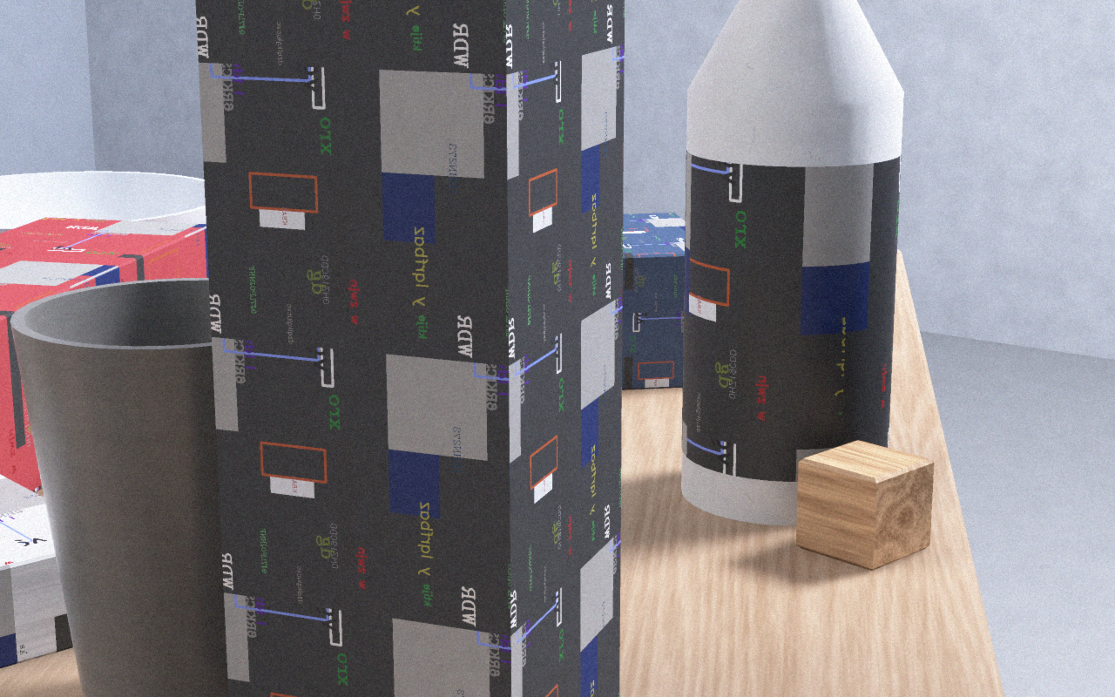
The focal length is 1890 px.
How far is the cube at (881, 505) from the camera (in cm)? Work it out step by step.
Actual size ≈ 4.1 cm
Edges: (797, 501), (931, 508)
Apparent size = √((931 - 797)² + (508 - 501)²) = 134 px
Distance from the camera = focal length × actual size / apparent size = 1890 × 4.1 / 134 = 57.8 cm
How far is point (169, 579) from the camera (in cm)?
44.1
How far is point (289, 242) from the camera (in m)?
0.38
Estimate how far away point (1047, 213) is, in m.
3.53
